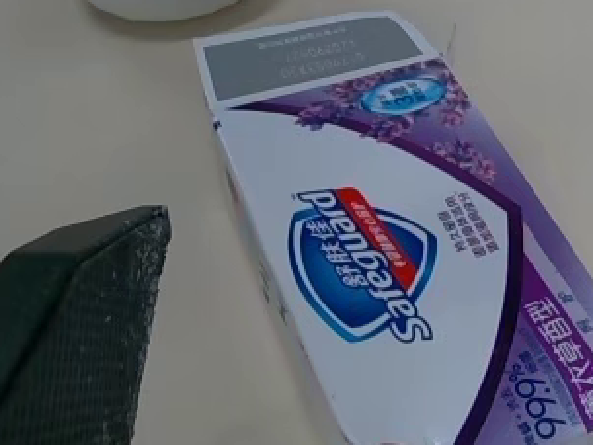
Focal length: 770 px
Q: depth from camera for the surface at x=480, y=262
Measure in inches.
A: Around 6.4 inches.
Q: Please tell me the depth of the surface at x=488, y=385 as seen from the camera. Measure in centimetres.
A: I'd estimate 14.5 centimetres.
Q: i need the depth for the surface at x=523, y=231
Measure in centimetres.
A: About 16.6 centimetres from the camera.
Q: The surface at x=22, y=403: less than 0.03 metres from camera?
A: Nope
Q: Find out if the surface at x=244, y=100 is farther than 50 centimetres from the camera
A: Nope
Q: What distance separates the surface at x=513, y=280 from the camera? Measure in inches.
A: Depth: 6.3 inches.
